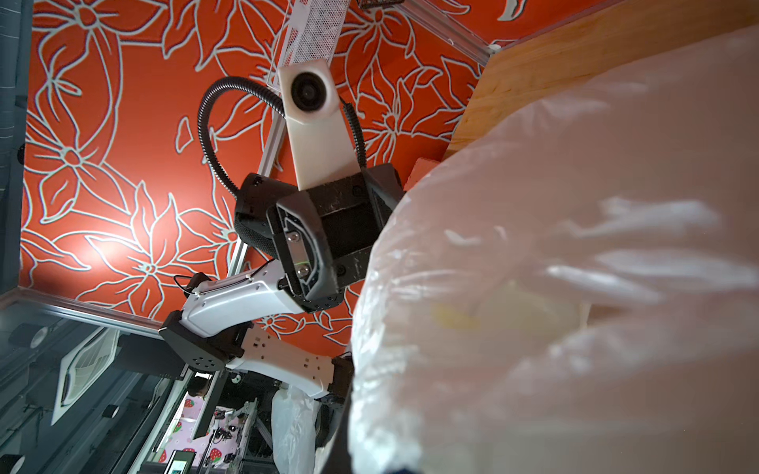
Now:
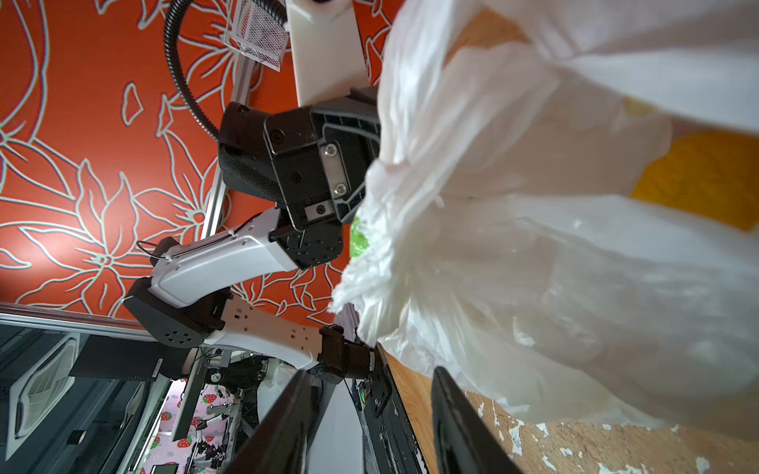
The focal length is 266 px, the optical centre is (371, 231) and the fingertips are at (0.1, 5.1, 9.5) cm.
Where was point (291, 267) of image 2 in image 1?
[298, 310]
